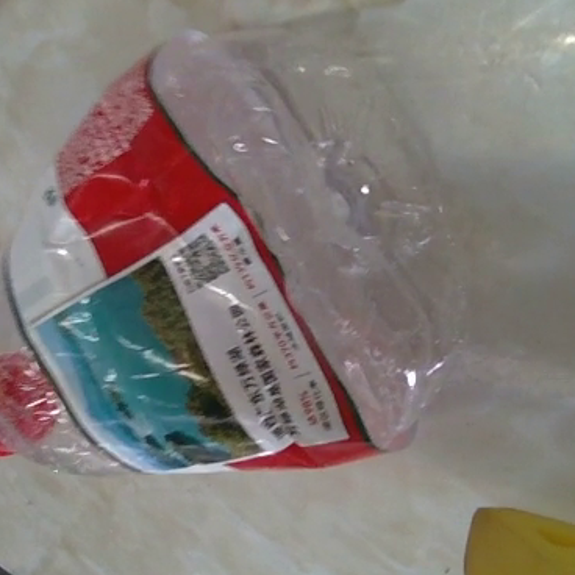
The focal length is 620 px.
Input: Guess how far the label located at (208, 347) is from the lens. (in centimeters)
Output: 11.9 centimetres
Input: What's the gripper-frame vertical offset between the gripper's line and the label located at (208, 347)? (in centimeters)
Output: 1.3 centimetres up
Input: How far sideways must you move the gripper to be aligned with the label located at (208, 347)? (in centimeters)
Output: 0.3 centimetres left
